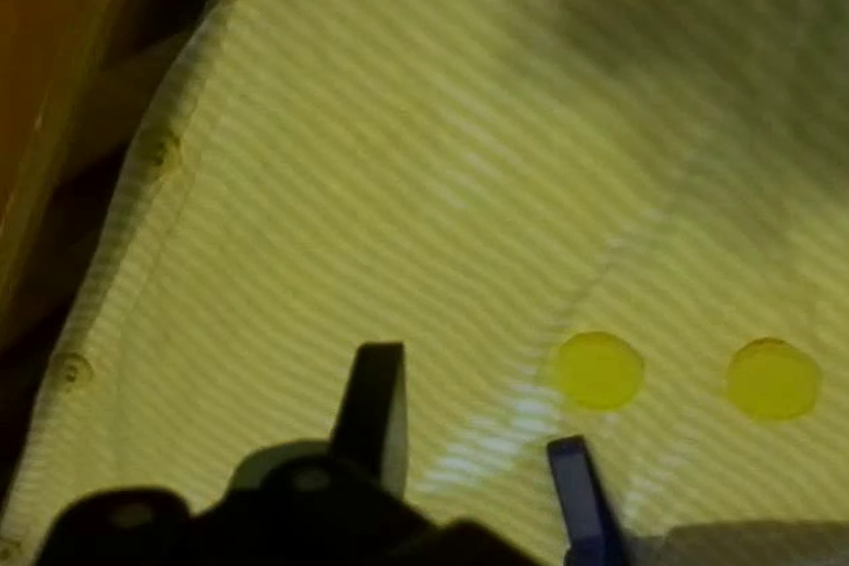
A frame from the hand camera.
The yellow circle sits 37 centimeters from the camera.
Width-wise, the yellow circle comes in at 4 centimeters.
